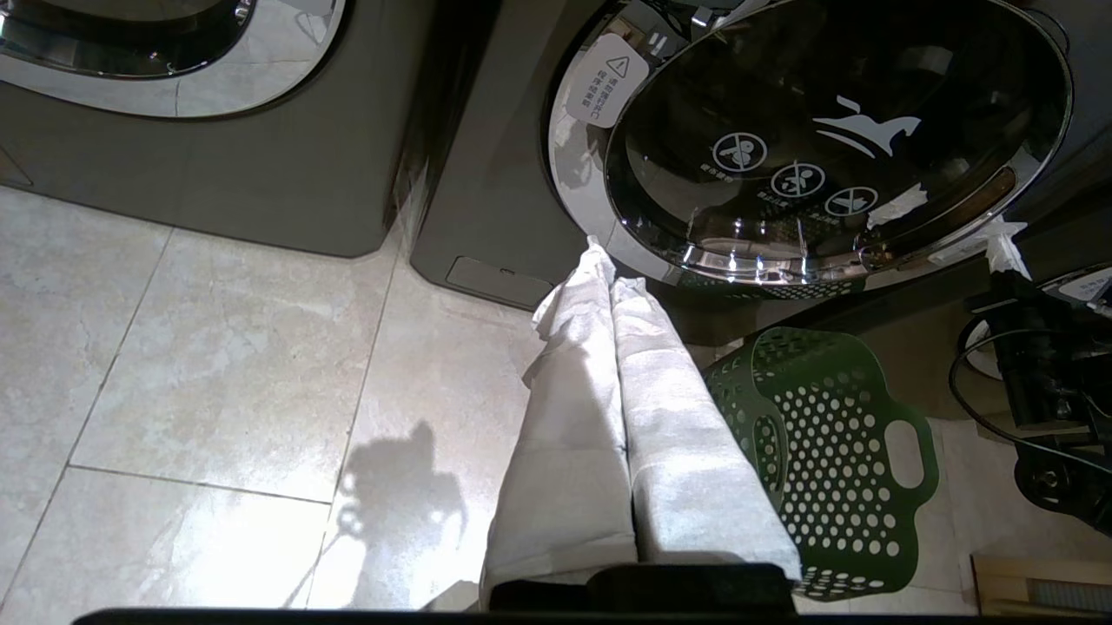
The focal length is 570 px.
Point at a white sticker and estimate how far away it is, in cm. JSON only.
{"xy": [612, 70], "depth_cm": 51.3}
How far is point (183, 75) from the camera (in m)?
0.555
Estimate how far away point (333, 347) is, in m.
0.929
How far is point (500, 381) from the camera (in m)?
1.015
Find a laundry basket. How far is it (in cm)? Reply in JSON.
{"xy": [809, 406], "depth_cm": 104.2}
